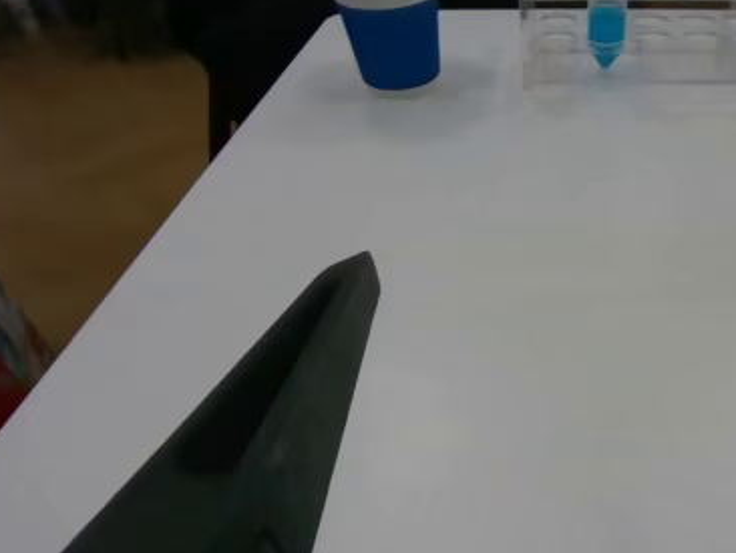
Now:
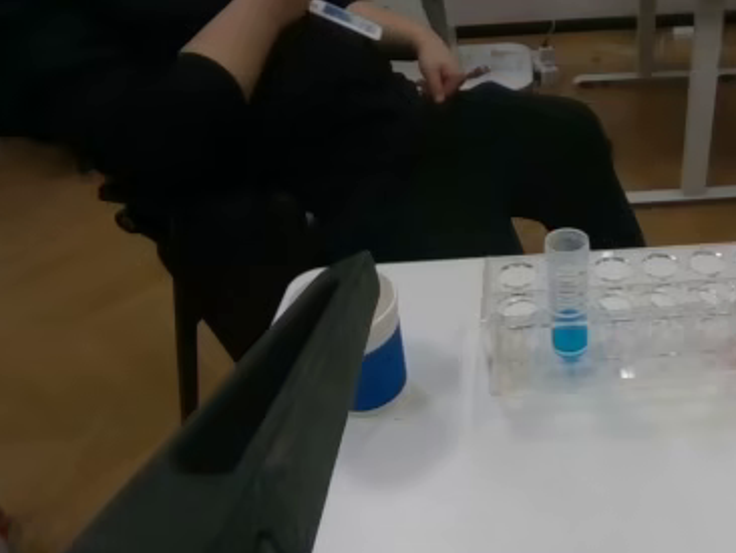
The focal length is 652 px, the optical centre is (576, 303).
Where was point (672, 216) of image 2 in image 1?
hidden
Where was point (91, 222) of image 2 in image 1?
[127, 98]
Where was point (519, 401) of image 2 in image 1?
[551, 94]
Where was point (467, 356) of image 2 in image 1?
[500, 66]
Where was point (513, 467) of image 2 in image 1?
[542, 133]
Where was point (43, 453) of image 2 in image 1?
[76, 295]
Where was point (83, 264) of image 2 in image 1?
[119, 137]
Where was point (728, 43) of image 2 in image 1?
out of view
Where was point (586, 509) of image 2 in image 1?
[614, 162]
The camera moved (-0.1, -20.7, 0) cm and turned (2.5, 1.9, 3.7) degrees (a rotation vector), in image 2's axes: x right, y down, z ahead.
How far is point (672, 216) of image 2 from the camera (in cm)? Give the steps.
Match in image 1: hidden, so can't triangulate
Depth ≈ 195.9 cm
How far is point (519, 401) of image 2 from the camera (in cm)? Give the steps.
Match in image 1: (551, 94)
Lens distortion: small
Corrected for the turn = (551, 94) rotated by (-2.5, -1.9, -3.7) degrees = (517, 127)
Disparity in y = 127 - 401 = -274 px
Pixels from centre = 127 - 303 = -176 px
Depth = (focal length × move down - pixels from centre × move ahead) / disparity = (652 × (-20.7) - (-176) × 0) / (-274) = (-13496.4 - 0) / (-274) = -13496.4 / (-274) = 49.3 cm
